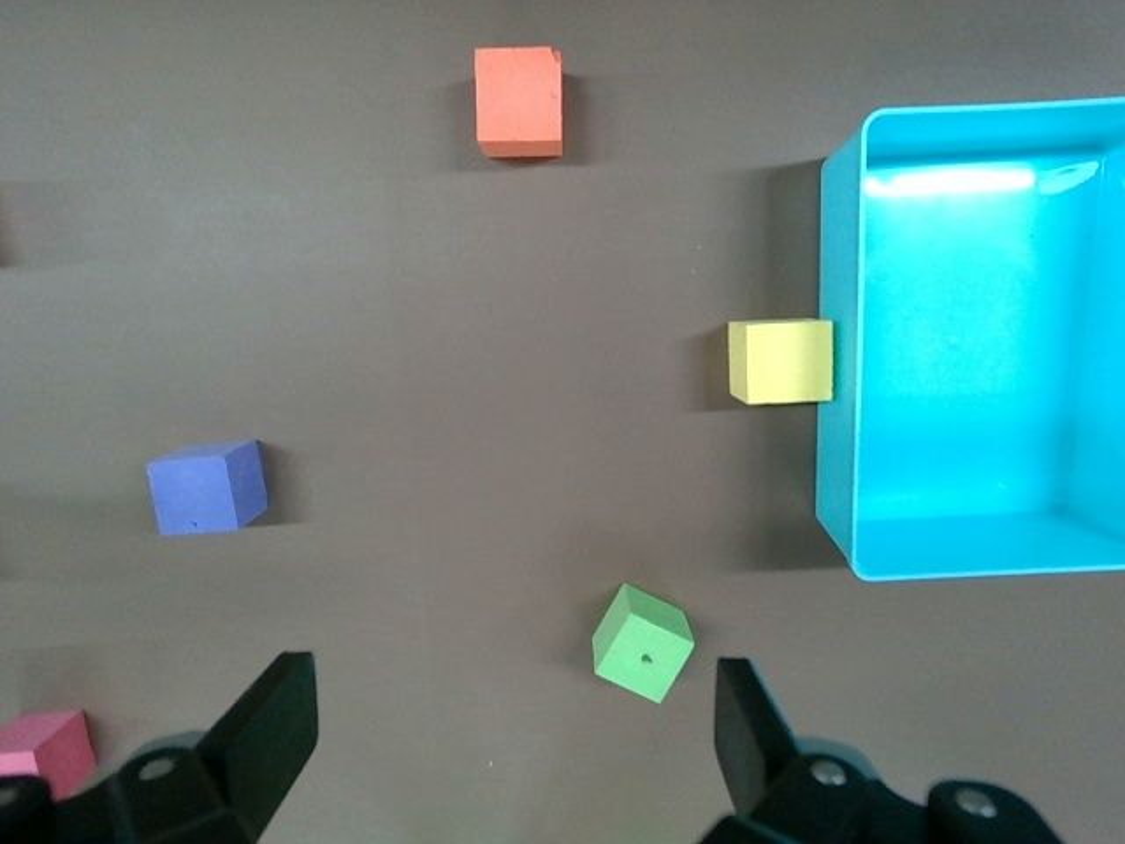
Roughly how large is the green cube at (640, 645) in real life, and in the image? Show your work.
Real size ≈ 7.9 cm
Edges: (621, 686), (663, 601)
Apparent size = √((663 - 621)² + (686 - 601)²) = 95 px
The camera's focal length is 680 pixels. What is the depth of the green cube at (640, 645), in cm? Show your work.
Distance from the camera = focal length · real size / apparent size = 680 · 7.9 / 95 = 56.5 cm
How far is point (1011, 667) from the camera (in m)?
0.611
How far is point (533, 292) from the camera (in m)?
0.552
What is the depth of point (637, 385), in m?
0.566
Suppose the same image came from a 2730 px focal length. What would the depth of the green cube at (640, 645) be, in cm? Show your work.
Distance from the camera = focal length · real size / apparent size = 2730 · 7.9 / 95 = 227.0 cm
